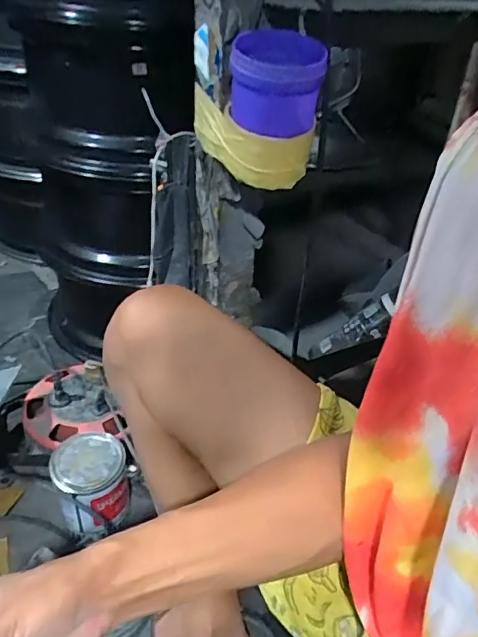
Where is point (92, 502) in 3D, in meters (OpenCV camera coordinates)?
(-0.202, 0.254, 0.703)

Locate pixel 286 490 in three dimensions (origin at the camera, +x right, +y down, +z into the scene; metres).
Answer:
(0.036, 0.130, 0.385)

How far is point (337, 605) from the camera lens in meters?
0.433

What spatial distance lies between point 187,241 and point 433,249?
36.6 cm

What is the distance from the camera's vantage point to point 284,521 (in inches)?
14.99

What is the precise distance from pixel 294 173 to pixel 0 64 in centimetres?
88.9

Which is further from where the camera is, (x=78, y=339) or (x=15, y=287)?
(x=15, y=287)

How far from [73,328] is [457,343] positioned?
96.4cm

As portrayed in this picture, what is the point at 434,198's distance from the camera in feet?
0.892

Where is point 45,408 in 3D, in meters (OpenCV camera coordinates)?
(-0.324, 0.151, 0.853)

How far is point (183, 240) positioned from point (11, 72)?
722 mm

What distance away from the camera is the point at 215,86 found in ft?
1.533

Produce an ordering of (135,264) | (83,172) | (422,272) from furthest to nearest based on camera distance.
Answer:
(135,264) > (83,172) > (422,272)

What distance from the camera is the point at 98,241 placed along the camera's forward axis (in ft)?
3.073

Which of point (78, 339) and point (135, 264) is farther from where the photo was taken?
point (78, 339)

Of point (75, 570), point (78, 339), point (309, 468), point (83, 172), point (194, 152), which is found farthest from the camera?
point (78, 339)

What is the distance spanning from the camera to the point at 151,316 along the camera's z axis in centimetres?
46.6

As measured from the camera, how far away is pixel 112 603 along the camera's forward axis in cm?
33.9

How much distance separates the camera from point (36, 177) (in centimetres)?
118.8

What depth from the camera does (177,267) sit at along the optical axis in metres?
0.600

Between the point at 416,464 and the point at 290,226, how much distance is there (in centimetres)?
112.8

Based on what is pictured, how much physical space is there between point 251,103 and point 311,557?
35.8 cm

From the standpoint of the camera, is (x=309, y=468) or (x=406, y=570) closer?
(x=406, y=570)
